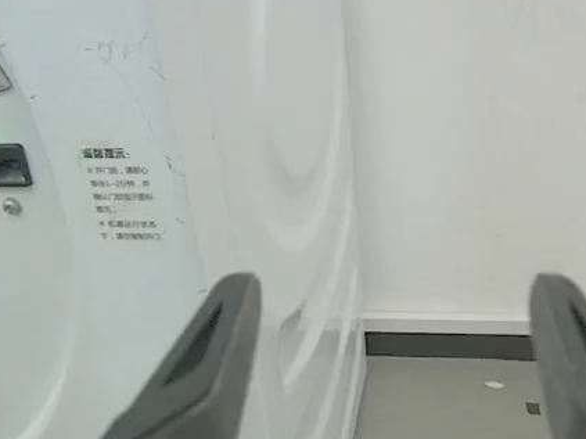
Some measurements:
How much distance separates the camera from the point at 509,320? (Unit: inches)
34.4 in.

How much distance separates the camera from the point at 209,252? (Unit: inches)
13.6 in.

How much distance separates the camera from the point at 276,164? (Unit: inches)
18.6 in.

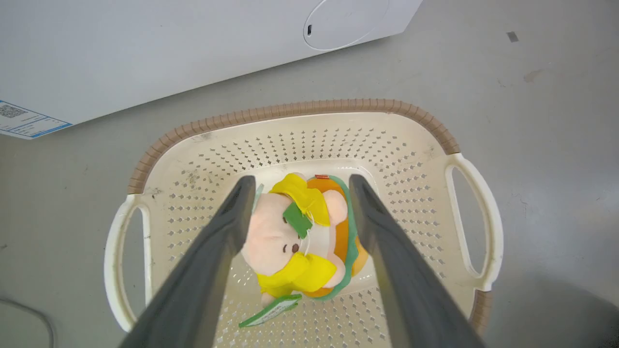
How much distance separates the camera from the basket at pixel 314,107? (Unit: inches)
8.4 in.

How much distance separates the camera from the plush toy at pixel 275,237? (Unit: inches)
8.1 in.

How much distance separates the camera from the point at 491,264? (Unit: inches)
7.0 in.

